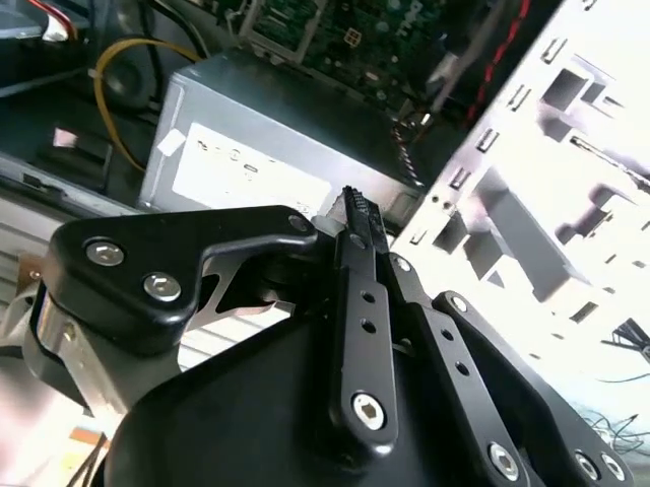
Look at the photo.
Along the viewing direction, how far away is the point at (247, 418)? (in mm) 63 millimetres
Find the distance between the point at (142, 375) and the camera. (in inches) 2.8 inches
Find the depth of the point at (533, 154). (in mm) 359 millimetres
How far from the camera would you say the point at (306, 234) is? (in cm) 11.4 centimetres
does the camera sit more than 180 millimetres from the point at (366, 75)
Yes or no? Yes
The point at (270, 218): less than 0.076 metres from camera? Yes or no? No
